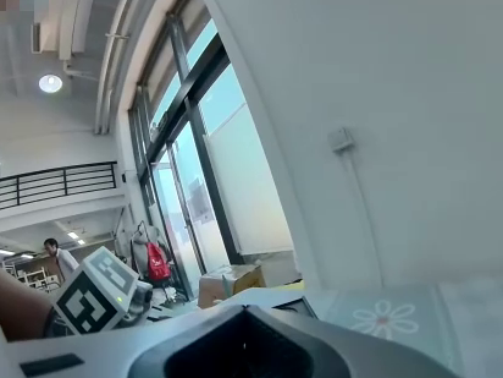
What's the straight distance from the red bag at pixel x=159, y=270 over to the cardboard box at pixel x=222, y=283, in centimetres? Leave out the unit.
173.4
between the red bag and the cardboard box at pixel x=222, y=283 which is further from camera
red bag
